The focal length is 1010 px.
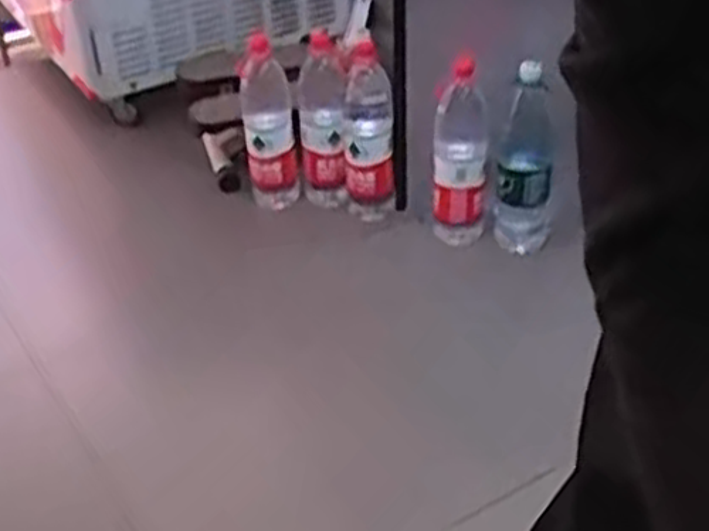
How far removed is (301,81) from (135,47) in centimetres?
47.4

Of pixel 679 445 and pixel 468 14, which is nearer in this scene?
pixel 679 445

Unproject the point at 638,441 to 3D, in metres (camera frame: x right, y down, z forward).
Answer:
(0.071, 0.044, 0.253)

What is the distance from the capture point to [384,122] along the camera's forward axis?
1739 millimetres

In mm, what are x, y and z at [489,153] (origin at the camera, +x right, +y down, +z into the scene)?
(220, -182, 1638)

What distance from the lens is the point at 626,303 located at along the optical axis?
25.3cm

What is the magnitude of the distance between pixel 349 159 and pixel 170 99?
660 millimetres

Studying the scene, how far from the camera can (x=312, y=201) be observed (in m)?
1.845

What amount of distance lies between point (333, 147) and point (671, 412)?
5.098 ft

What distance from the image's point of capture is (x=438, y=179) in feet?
5.521

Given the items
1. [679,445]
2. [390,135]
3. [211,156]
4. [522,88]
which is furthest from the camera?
[211,156]

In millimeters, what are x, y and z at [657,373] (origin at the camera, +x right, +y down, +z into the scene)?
(75, 27, 252)

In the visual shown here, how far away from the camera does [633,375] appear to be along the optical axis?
0.253m

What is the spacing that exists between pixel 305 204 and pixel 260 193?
0.327 ft

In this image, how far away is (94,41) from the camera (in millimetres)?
2073

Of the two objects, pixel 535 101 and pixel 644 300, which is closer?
pixel 644 300

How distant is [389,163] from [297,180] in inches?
7.36

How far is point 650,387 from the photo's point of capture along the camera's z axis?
25.2cm

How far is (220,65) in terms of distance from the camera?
215.1 cm

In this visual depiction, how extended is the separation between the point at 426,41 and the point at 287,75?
259mm

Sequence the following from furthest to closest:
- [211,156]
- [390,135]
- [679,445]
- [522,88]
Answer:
[211,156] → [390,135] → [522,88] → [679,445]

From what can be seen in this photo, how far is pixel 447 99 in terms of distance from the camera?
161.8 cm
